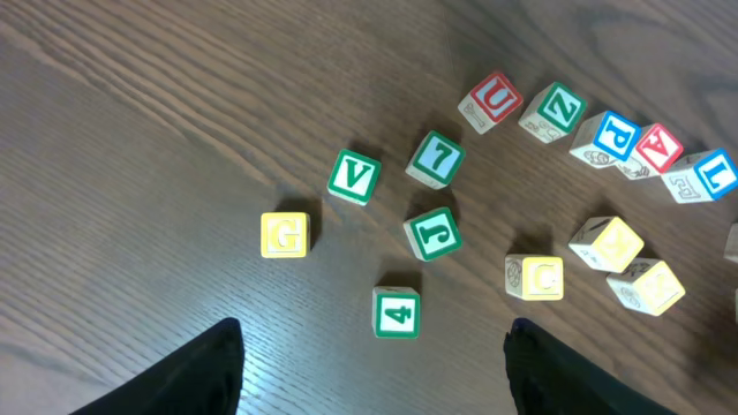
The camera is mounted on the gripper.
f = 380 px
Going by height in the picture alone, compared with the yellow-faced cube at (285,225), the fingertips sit lower.
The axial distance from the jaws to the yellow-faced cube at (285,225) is 151 mm.
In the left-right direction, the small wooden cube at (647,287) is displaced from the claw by 200 mm right.
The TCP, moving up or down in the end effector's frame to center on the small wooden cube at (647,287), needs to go 98 mm down.
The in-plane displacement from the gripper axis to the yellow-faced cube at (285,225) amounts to 58 mm left and 50 mm down.
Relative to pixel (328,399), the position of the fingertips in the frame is higher.
